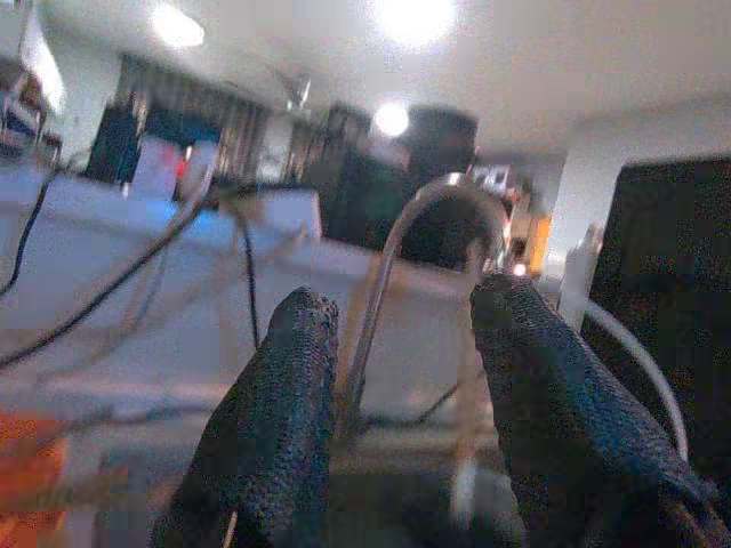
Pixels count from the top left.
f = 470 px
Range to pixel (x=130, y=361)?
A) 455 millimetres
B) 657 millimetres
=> A
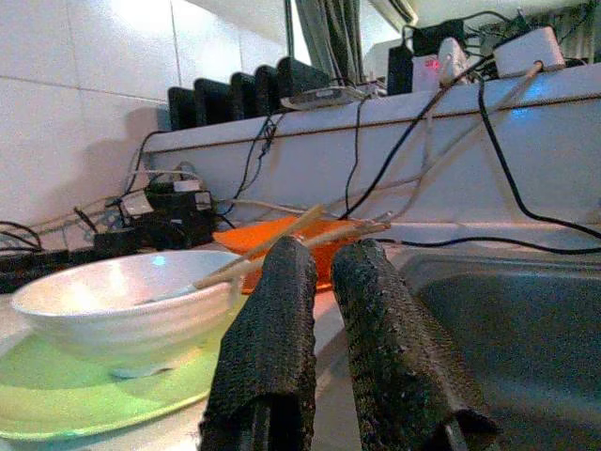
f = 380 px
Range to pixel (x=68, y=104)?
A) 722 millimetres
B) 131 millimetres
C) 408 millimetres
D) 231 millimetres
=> A
